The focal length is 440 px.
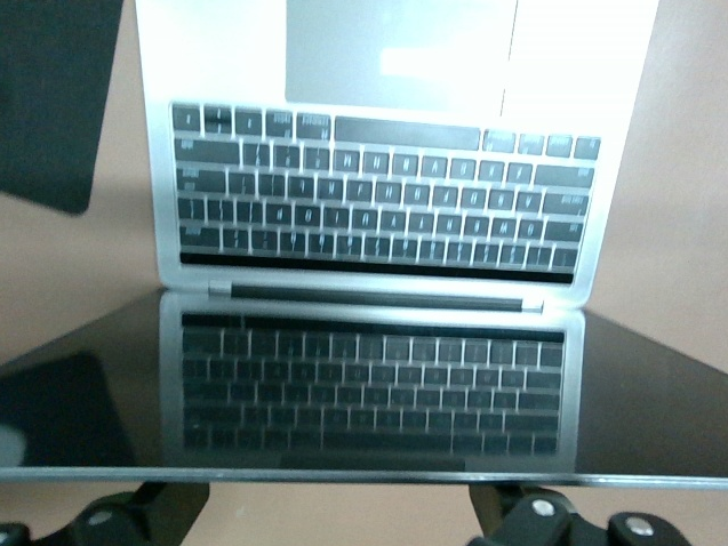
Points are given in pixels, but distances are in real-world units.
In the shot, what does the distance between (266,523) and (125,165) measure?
0.307 metres

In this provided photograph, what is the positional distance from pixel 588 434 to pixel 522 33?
232 millimetres

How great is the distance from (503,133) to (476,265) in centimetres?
8.8

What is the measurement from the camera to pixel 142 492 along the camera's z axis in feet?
0.377

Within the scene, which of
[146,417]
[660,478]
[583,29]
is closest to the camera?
[660,478]

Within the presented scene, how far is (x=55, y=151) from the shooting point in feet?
0.921

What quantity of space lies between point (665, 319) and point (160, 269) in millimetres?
370

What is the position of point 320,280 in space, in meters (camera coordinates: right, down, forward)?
(-0.030, 0.005, 0.306)

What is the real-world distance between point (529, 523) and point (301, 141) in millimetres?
240

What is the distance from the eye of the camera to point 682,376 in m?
0.197

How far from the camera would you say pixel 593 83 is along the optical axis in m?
0.274

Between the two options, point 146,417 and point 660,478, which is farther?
point 146,417

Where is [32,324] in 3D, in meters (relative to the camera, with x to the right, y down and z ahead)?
(-0.237, 0.037, 0.315)

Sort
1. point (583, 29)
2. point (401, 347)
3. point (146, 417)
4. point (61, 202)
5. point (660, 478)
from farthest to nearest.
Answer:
point (61, 202) → point (583, 29) → point (401, 347) → point (146, 417) → point (660, 478)

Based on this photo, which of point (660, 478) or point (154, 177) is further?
point (154, 177)

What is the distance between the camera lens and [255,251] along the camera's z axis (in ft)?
0.980

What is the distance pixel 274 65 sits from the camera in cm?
26.5

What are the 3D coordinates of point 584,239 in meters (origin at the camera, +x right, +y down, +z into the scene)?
(0.152, -0.023, 0.303)

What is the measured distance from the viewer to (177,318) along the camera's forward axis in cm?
25.7

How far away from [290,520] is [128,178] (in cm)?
30.0

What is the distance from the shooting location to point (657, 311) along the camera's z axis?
32.8 cm

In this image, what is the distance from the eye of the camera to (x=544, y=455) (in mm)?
130
